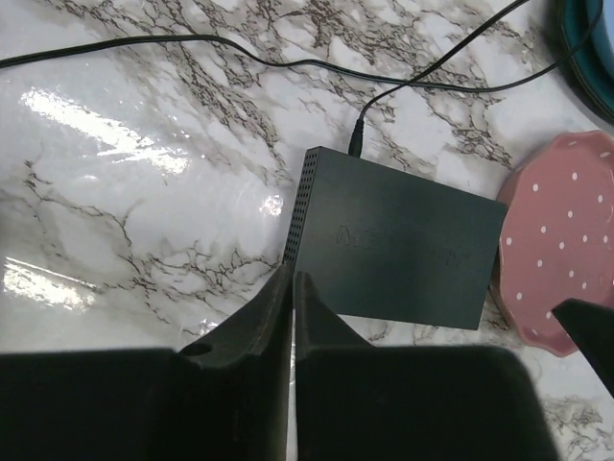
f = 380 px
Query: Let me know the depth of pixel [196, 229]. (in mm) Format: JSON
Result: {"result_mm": 226}
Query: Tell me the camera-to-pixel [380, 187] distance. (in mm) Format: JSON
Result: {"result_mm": 240}
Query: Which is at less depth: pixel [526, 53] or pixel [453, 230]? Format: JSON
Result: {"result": "pixel [453, 230]"}
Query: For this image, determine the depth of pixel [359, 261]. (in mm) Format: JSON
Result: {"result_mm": 241}
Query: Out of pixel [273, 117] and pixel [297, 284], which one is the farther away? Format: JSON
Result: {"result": "pixel [273, 117]"}
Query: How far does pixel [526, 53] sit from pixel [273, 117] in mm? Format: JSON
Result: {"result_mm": 227}
